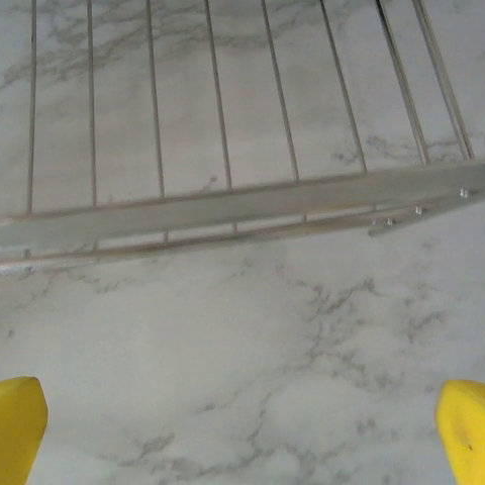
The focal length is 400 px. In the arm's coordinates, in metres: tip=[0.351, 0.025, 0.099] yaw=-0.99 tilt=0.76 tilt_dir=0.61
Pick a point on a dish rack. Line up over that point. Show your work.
Dish rack: at (383, 201)
Spot straight below the gripper: (245, 390)
Error right in the image ≈ 0.032 m
Error up in the image ≈ 0.043 m
Image right, in the arm's axes = (cos(yaw), sin(yaw)) = (cos(-0.99), sin(-0.99)) = (0.549, -0.836)
Image up, in the arm's axes = (-sin(yaw), cos(yaw)) = (0.836, 0.549)
Move = error right × image right + error up × image up = 0.032 × (0.549, -0.836) + 0.043 × (0.836, 0.549) = (0.054, -0.003) m
Goal = tip + move = (0.351, 0.025) + (0.054, -0.003) = (0.405, 0.022) m
Length of the move = √(0.054² + (-0.003)²) = 0.054 m
Lined up before the move (within 0.02 m)? 0.054 ≥ 0.02, so no
